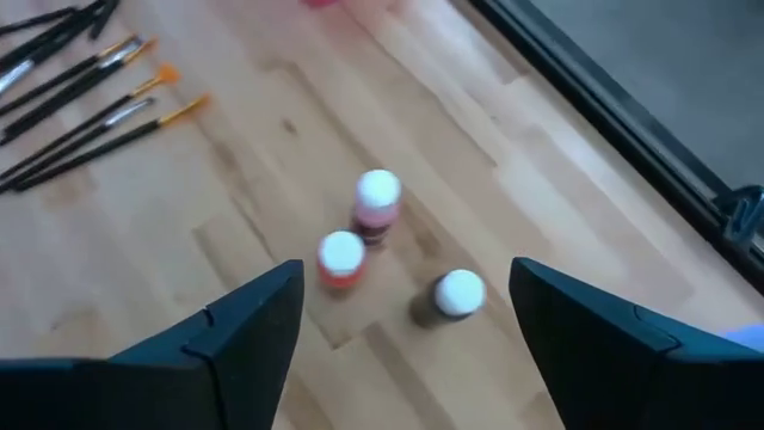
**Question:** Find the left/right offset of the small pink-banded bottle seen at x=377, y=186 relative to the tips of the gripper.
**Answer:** Around 12 millimeters left.

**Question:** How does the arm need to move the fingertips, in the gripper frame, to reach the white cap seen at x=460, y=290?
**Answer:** Roughly 39 millimeters right, 75 millimeters down and 113 millimeters forward.

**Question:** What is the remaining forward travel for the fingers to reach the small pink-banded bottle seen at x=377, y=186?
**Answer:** Around 153 millimeters to go.

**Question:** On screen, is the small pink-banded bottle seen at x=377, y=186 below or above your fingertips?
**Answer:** In the picture, the small pink-banded bottle seen at x=377, y=186 is above the fingertips.

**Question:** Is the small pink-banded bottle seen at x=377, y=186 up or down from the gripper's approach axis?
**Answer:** For pointing at the small pink-banded bottle seen at x=377, y=186, the required vertical shift in the gripper's frame is down.

